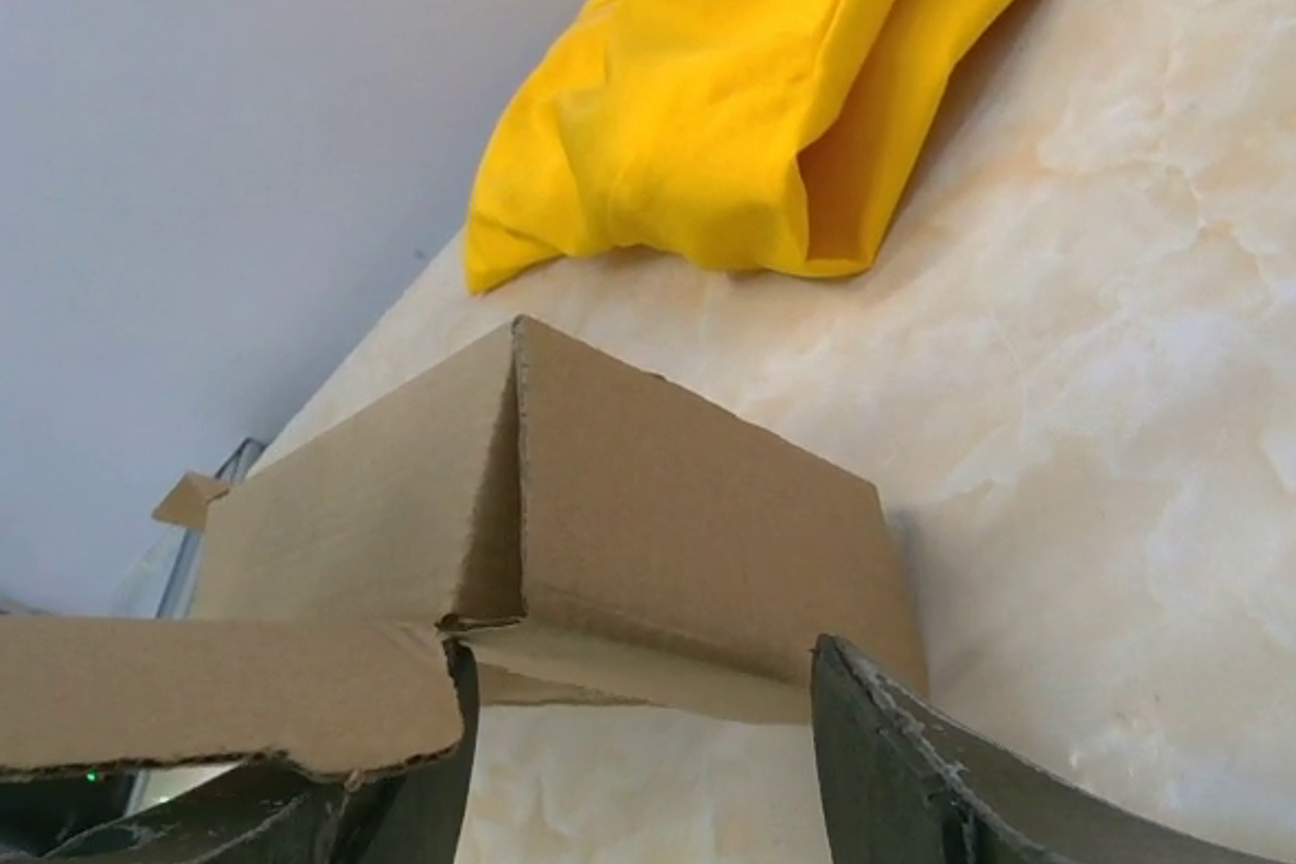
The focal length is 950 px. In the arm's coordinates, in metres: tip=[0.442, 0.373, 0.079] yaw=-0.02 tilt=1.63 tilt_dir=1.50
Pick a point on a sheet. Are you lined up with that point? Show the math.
Sheet: pixel (1194, 376)
Going straight down, the gripper lands at: (644, 656)
Gap right in the image ~ 0.086 m
Gap up in the image ~ 0.050 m
Image right, in the arm's axes = (cos(yaw), sin(yaw)) = (cos(-0.02), sin(-0.02)) = (1.000, -0.020)
Image up, in the arm's axes = (-sin(yaw), cos(yaw)) = (0.020, 1.000)
Move = gap right * image right + gap up * image up = 0.086 * (1.000, -0.020) + 0.050 * (0.020, 1.000) = (0.087, 0.048) m
New position = tip + move = (0.442, 0.373) + (0.087, 0.048) = (0.529, 0.421) m
Length of the move = sqrt(0.087**2 + 0.048**2) = 0.099 m
Lined up (within 0.02 m)? 0.099 >= 0.02, so no
